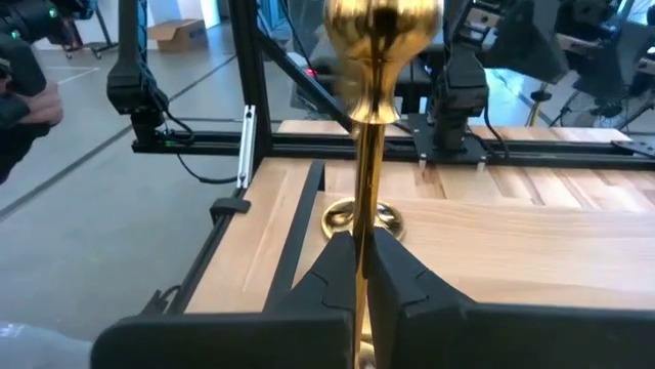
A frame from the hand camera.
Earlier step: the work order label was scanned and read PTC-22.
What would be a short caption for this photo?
Robot gripper at a shiny gold stand
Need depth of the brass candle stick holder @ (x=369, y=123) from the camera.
3.5 inches
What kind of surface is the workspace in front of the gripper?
It is a light wooden tabletop with black metal rails along its edges.
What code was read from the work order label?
The work order label read PTC-22.
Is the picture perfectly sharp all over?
No, the image is somewhat soft, and there is some blur around the upper part of the gold object.
